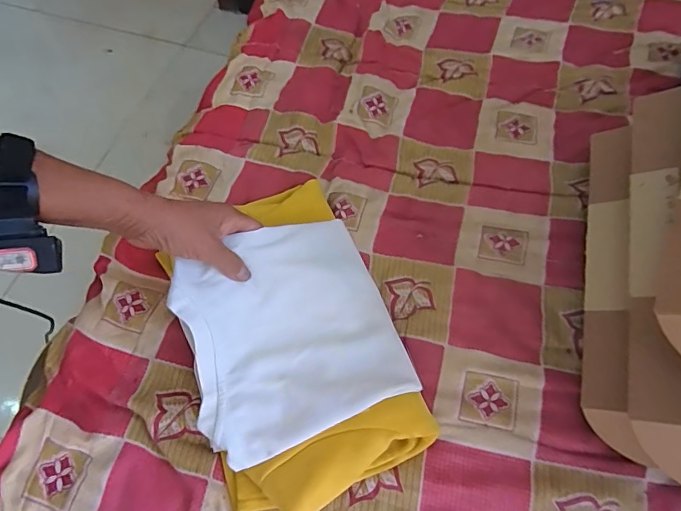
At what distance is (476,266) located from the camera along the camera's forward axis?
56.3cm

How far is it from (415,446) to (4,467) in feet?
1.350

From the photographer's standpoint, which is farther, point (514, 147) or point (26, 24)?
point (26, 24)

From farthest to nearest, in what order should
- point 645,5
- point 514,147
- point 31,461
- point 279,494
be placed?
point 645,5
point 514,147
point 31,461
point 279,494

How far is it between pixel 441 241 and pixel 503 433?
0.229 metres

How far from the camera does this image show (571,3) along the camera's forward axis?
30.19 inches

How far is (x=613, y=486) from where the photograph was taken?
443 millimetres

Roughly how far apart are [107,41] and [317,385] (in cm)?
161.1

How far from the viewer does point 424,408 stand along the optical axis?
1.479 ft

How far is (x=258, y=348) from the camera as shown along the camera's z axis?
467 mm

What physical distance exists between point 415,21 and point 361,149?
28.6 cm

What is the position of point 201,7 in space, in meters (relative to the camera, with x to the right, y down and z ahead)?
(-0.478, -0.851, 1.595)

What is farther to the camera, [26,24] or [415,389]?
[26,24]

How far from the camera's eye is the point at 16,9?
167.3cm

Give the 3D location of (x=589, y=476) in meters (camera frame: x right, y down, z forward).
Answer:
(0.241, 0.214, 0.449)

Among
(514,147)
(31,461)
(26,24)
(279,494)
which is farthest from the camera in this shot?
(26,24)

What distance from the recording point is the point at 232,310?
45.9 cm

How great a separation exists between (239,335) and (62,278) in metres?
1.024

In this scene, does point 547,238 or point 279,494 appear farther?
point 547,238

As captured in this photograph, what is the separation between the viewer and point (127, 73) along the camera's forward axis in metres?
1.510

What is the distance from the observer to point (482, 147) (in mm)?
635

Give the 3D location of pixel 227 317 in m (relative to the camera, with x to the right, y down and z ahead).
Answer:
(-0.111, 0.061, 0.455)

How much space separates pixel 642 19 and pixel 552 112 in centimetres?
27.1
